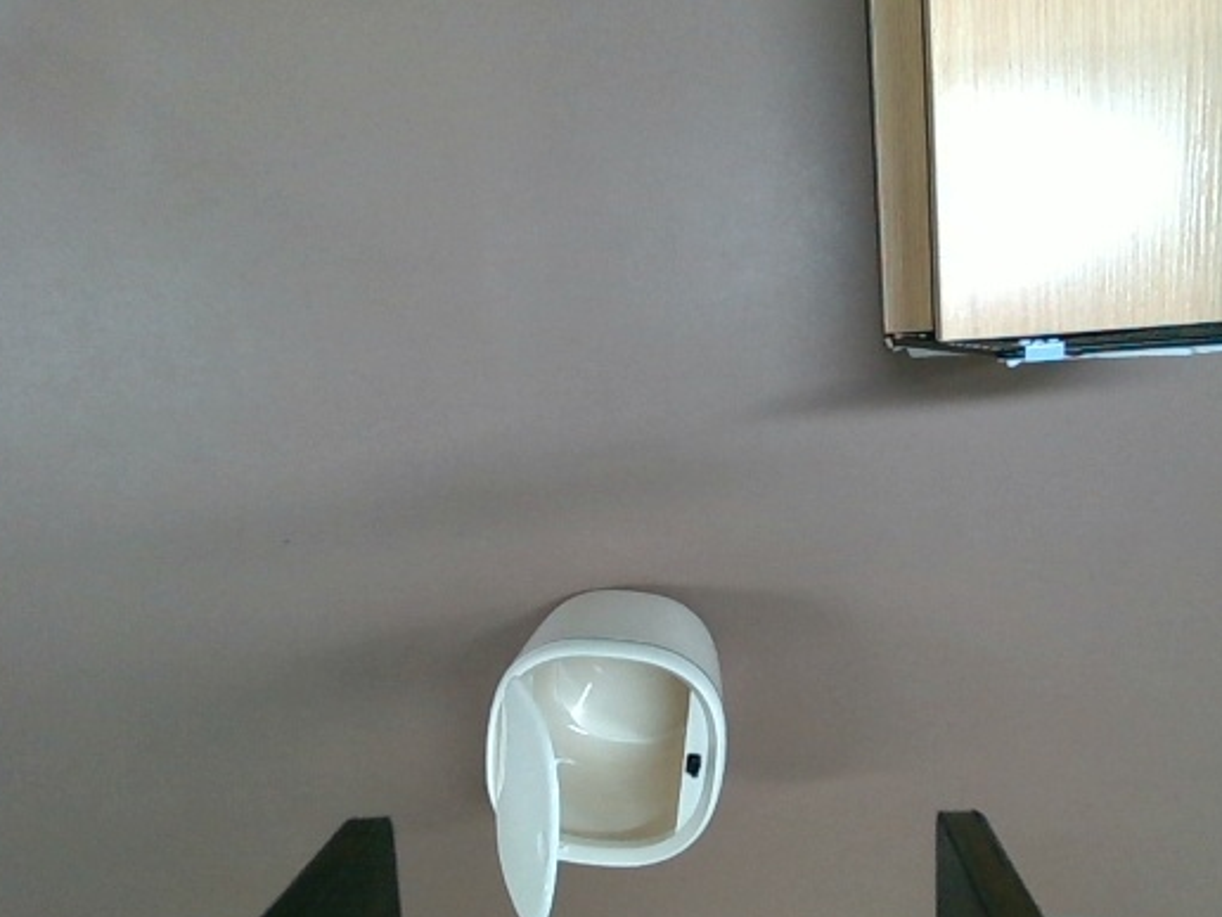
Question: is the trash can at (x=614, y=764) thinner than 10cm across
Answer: no

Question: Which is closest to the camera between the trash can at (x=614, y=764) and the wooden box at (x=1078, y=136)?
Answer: The wooden box is nearer.

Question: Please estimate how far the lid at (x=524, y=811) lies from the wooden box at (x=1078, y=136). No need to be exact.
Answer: Estimated: 45cm.

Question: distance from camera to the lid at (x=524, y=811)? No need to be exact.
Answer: The lid at (x=524, y=811) sits about 50cm away.

